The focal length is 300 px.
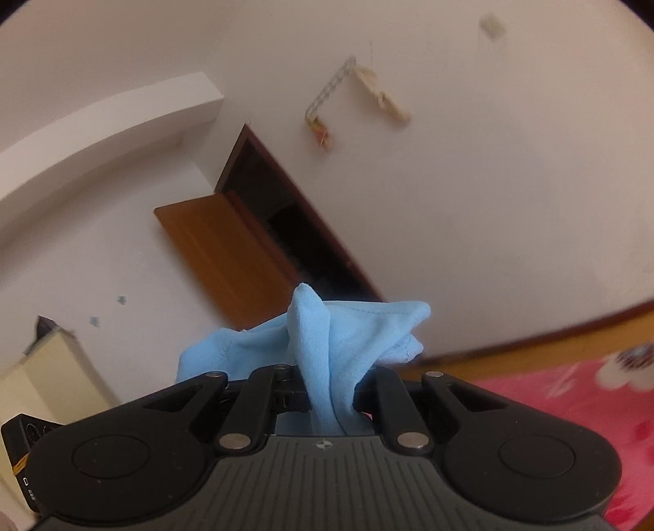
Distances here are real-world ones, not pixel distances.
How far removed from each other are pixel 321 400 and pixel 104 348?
226.5 centimetres

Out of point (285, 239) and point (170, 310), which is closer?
point (170, 310)

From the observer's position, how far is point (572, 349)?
1.122 meters

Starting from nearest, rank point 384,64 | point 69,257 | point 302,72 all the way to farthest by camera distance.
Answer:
1. point 384,64
2. point 302,72
3. point 69,257

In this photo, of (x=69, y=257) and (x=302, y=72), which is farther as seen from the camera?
(x=69, y=257)

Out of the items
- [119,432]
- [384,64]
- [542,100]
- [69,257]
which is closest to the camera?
[119,432]

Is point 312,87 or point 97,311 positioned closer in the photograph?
point 312,87

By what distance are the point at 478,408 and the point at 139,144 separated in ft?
6.844

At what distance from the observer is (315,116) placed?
138.8 cm

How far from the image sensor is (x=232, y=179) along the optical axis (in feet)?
7.342

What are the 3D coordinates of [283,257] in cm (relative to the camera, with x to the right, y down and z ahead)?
(-34.8, -18.0, 244.8)

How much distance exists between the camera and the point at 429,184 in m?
1.262

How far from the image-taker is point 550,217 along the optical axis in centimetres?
97.8

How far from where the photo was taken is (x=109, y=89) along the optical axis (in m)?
1.174

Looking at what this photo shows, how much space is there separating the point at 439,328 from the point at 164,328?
1.870 metres

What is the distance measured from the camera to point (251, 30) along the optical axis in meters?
1.223

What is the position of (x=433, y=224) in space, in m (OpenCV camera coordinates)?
(0.506, -0.265, 1.369)

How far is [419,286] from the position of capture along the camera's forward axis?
5.362 feet

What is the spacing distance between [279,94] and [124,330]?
184.5cm

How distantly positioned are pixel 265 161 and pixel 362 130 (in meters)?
0.768

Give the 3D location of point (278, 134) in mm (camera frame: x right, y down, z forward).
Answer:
(-276, -842, 1600)

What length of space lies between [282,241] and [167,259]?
0.939 meters

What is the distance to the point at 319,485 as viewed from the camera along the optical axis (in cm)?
4.6
